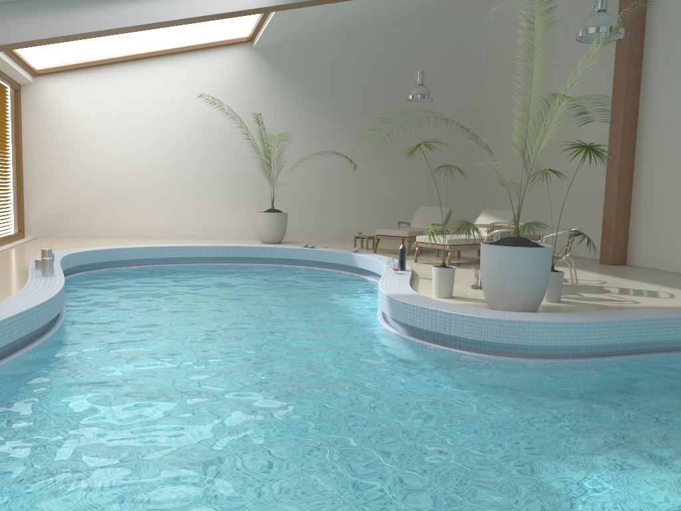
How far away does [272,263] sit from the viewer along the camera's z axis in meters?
10.8

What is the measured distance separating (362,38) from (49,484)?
40.7 feet

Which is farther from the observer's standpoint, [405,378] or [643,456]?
[405,378]

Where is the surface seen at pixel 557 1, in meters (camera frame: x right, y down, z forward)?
(4.33, -5.06, 11.77)

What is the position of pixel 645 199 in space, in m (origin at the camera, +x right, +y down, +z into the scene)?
(4.97, -0.91, 9.62)

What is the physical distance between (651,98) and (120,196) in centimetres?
1008

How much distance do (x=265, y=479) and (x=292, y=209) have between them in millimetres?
10830

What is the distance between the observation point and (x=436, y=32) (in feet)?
45.5

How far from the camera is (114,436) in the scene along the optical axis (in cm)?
316

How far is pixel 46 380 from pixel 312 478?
2283mm

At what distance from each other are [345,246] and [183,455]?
9216mm

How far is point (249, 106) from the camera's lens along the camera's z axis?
12832 millimetres

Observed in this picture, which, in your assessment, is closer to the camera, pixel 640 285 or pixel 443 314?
pixel 443 314

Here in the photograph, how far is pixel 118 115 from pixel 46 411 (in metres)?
9.83

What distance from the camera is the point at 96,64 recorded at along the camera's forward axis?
11778 mm

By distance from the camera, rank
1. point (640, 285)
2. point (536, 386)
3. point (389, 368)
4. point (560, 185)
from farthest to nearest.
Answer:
point (560, 185) → point (640, 285) → point (389, 368) → point (536, 386)

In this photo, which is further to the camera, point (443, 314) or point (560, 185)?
point (560, 185)

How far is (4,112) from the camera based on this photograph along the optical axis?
11270 millimetres

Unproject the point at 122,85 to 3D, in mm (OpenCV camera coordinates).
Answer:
(-4469, -3476, 12065)

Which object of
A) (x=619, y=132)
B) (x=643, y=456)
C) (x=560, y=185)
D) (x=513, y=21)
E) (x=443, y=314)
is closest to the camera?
(x=643, y=456)

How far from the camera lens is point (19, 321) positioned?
4609 mm

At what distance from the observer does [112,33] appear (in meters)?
7.59

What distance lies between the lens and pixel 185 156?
1257 cm
